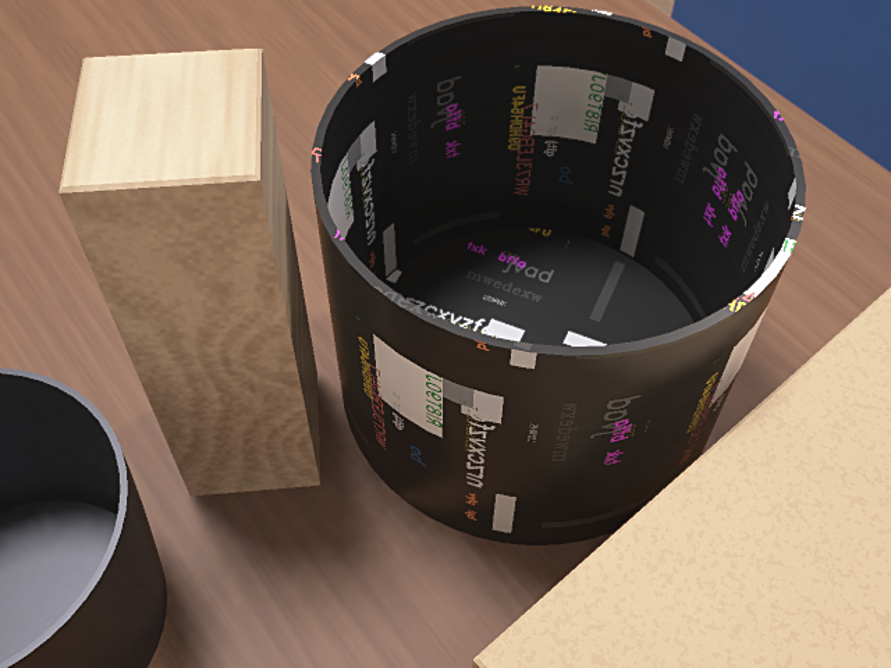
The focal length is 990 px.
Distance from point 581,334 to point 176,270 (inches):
5
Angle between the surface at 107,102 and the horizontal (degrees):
0
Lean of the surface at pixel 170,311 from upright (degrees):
0
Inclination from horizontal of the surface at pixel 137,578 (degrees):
86
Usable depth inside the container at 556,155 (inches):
3
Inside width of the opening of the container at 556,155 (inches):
4
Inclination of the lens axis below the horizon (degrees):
54
